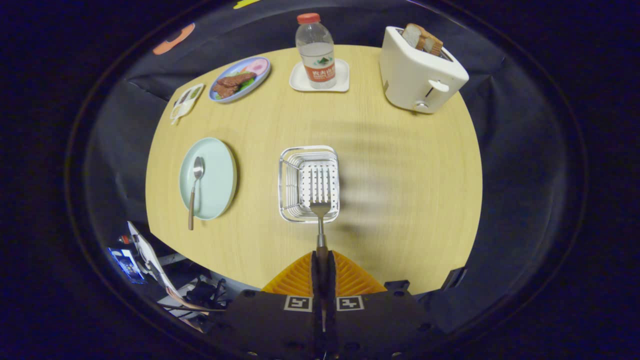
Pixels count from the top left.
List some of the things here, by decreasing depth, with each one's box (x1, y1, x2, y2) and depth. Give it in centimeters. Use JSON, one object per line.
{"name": "spoon with wooden handle", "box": [188, 156, 204, 230], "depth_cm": 30.9}
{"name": "light green plate", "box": [179, 138, 236, 220], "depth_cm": 30.7}
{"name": "white rectangular tray", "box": [289, 58, 350, 92], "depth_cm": 30.6}
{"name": "cooked meat", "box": [213, 82, 239, 98], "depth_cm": 30.1}
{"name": "cooked meat", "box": [218, 72, 256, 87], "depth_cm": 29.4}
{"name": "silver wire basket", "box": [278, 146, 340, 224], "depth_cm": 27.7}

